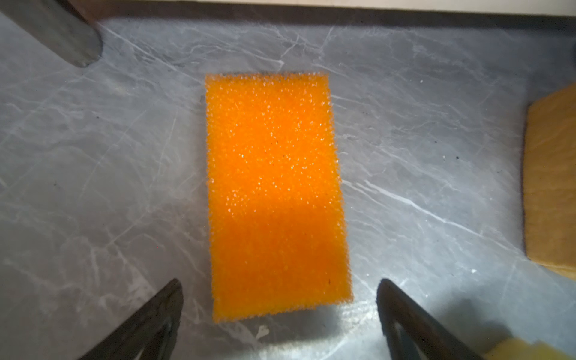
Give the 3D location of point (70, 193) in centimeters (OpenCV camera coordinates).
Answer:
(-11.7, 0.9, 11.2)

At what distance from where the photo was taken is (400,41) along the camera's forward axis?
14.5 centimetres

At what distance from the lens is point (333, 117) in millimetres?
133

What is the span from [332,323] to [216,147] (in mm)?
113

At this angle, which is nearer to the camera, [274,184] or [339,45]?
[274,184]

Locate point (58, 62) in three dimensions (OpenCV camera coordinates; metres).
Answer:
(-0.133, -0.064, 0.120)

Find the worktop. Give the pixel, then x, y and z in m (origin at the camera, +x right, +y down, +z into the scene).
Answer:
(93, 156), at (-0.107, -0.011, 0.115)

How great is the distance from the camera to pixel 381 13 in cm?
14.7

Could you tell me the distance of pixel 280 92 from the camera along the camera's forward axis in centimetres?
11.3

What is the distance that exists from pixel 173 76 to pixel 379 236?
0.159m

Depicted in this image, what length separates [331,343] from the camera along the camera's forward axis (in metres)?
0.115

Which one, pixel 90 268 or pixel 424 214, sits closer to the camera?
pixel 90 268

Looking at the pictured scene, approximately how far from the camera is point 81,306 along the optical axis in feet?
0.345

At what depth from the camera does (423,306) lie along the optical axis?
0.123 m

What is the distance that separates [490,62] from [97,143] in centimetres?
27.2

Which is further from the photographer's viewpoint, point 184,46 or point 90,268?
point 184,46

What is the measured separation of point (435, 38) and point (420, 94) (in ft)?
0.148

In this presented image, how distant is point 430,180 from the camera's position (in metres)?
0.134
